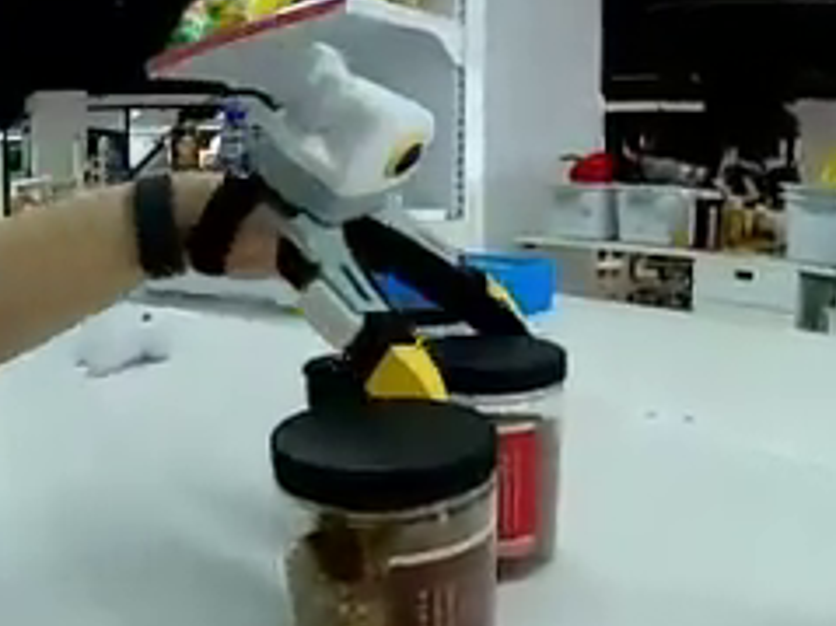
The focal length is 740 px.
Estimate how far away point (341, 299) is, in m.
0.33
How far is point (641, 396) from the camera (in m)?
0.75
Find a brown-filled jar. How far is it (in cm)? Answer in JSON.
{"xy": [393, 561], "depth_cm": 24.7}
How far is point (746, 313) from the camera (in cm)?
247.4
